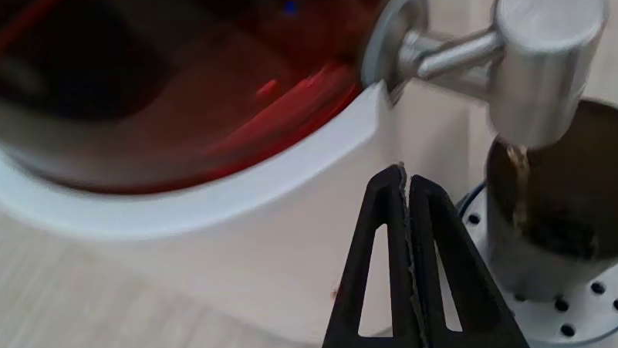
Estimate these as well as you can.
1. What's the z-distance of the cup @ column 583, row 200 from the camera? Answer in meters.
0.214 meters.
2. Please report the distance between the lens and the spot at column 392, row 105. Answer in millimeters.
It's 187 millimeters away.
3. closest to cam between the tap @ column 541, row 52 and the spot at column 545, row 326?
The tap @ column 541, row 52 is closest.
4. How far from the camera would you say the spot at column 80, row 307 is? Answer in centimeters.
It's roughly 44.6 centimeters from the lens.
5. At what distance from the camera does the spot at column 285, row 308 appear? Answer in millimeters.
It's roughly 274 millimeters from the lens.
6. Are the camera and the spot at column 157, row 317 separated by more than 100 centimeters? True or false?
False.
